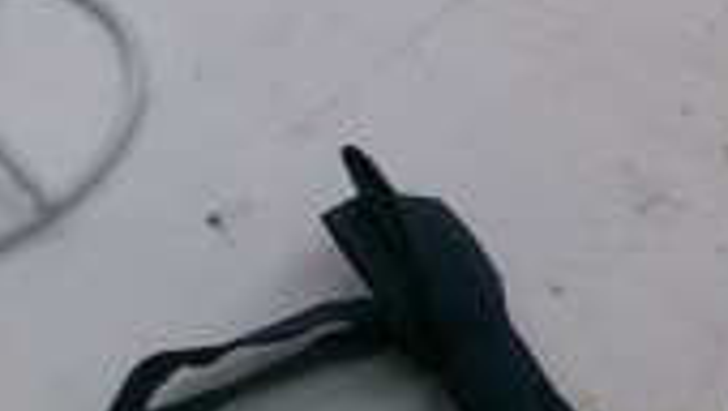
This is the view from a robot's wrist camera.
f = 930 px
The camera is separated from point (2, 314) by 0.225 metres.
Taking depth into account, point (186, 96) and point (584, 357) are 0.137 metres apart.
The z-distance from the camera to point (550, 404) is 0.191 metres.
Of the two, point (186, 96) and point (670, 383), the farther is point (186, 96).
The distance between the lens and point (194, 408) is 0.211 metres.
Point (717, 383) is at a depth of 0.224 metres.
